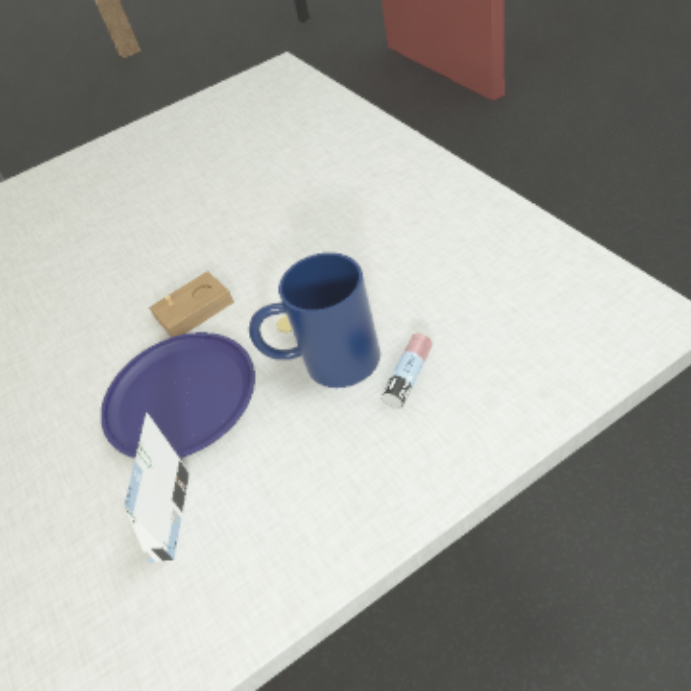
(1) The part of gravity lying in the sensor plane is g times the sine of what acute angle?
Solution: 43°
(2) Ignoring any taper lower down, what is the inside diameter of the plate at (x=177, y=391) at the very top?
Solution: 13.7 cm
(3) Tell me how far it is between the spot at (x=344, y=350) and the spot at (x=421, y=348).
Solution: 7.1 cm
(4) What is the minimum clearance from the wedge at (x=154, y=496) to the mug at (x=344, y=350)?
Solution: 11.0 cm
